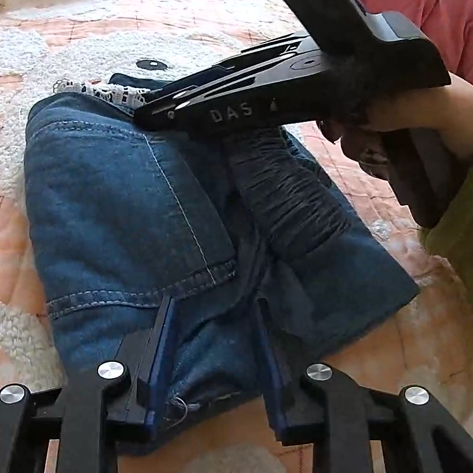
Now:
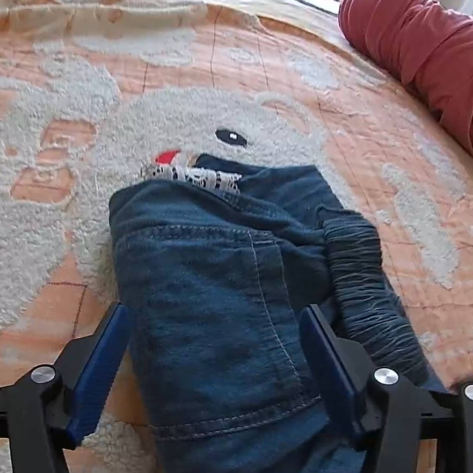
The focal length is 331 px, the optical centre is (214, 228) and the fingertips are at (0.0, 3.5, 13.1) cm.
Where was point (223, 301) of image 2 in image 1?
[121, 177]
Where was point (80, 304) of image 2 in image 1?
out of view
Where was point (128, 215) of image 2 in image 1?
[39, 118]
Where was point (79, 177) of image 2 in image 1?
[5, 115]
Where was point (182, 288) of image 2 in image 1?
[81, 170]
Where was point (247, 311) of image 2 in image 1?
[146, 183]
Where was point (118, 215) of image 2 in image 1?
[31, 123]
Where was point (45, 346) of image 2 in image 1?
out of view
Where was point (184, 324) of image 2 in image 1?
[81, 202]
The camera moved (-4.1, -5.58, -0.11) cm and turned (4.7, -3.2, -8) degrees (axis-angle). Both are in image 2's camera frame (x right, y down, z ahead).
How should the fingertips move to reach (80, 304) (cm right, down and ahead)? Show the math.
In image 1: out of view, so can't triangulate
Depth ≈ 17.3 cm
Right of the camera ≈ -7.6 cm
Down from the camera ≈ 4.3 cm
Offset = (right, down, depth) - fingertips = (-7.6, 4.3, 17.3) - (0.0, 3.5, 13.1) = (-7.6, 0.8, 4.2) cm
Between the fingers? no
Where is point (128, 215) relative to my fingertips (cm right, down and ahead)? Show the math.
In image 1: (39, 118)
Lens distortion: too large to triangulate
Depth ≈ 17.9 cm
Right of the camera ≈ -4.8 cm
Down from the camera ≈ -0.8 cm
Offset = (right, down, depth) - fingertips = (-4.8, -0.8, 17.9) - (0.0, 3.5, 13.1) = (-4.8, -4.3, 4.8) cm
Between the fingers? no
